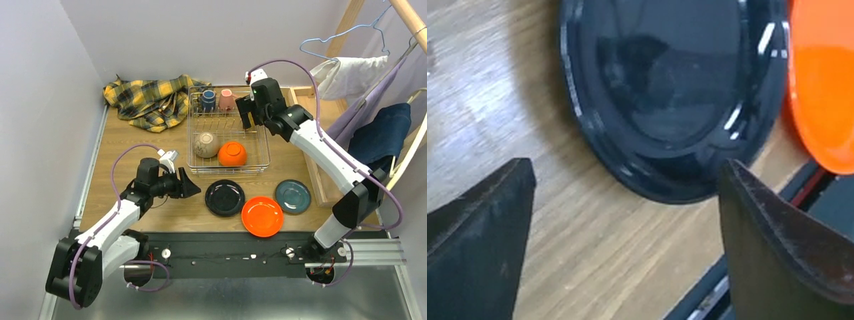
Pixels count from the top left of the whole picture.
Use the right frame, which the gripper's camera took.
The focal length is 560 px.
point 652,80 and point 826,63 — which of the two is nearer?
point 652,80

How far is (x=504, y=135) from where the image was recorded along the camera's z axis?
211 mm

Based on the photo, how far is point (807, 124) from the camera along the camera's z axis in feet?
1.124

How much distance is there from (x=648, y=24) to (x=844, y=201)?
0.228m

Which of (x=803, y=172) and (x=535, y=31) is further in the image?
(x=803, y=172)

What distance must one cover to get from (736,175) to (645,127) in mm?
128

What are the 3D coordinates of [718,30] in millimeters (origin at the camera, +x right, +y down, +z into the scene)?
(40, -66, 279)

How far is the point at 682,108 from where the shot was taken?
0.270m

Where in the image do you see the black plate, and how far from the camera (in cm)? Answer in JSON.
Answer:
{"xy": [673, 31], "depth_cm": 26.0}

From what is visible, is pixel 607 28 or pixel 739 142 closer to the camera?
pixel 607 28

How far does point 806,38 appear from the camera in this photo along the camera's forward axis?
0.337 meters

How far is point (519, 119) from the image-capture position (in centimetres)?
21.4

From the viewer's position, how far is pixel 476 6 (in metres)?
0.197

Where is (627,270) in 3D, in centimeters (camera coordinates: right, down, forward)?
(-0.6, 5.0, 26.2)

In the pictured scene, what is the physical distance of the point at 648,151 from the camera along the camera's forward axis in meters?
0.253

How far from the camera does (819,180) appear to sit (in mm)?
384

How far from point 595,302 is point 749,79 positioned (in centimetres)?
13.7

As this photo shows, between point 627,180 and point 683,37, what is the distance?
0.079m
